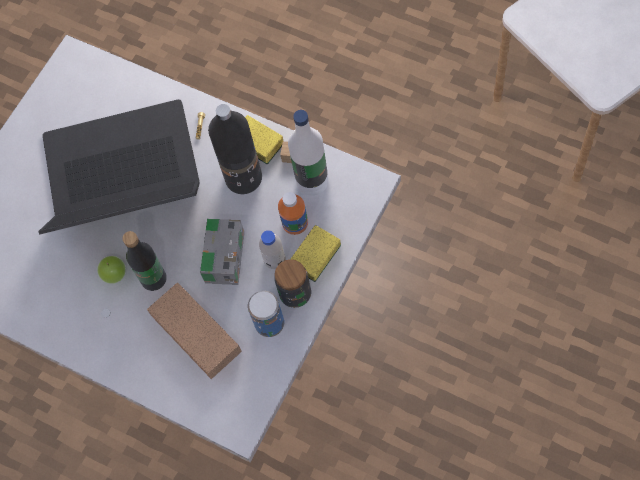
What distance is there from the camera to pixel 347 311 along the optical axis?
3.349m

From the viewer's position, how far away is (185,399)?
7.695ft

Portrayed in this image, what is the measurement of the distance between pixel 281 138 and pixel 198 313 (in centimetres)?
46.4

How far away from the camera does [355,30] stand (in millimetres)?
3750

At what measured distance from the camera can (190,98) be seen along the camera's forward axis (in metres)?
2.642

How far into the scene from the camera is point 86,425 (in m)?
3.267

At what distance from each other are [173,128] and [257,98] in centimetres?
110.2

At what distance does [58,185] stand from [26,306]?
30.0cm

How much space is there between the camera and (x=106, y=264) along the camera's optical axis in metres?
2.422

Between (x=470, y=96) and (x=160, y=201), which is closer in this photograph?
(x=160, y=201)

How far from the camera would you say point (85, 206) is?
2.534m

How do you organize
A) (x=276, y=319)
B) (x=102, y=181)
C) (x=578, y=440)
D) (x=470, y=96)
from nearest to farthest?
(x=276, y=319) → (x=102, y=181) → (x=578, y=440) → (x=470, y=96)

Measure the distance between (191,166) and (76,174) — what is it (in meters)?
0.273

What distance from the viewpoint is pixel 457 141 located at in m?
3.552

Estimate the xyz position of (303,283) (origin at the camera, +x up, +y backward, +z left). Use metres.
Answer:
(-0.092, -2.315, 0.035)

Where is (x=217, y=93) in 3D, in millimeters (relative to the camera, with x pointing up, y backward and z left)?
(495, -3691, 346)

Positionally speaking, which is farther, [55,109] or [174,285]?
[55,109]
